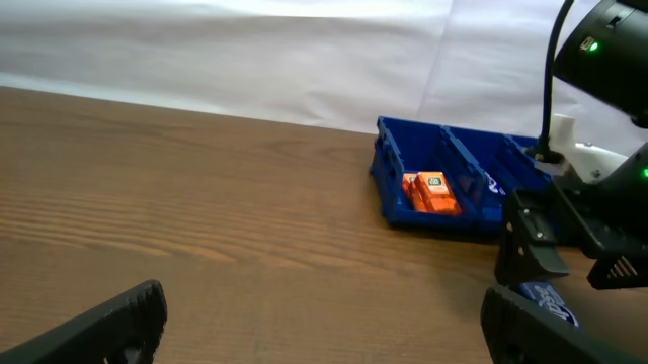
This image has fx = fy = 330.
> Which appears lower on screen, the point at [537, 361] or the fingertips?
the point at [537, 361]
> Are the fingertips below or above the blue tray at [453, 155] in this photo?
below
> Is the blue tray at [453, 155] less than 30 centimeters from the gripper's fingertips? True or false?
false
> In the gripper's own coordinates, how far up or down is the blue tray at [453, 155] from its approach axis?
down 8.5 centimeters
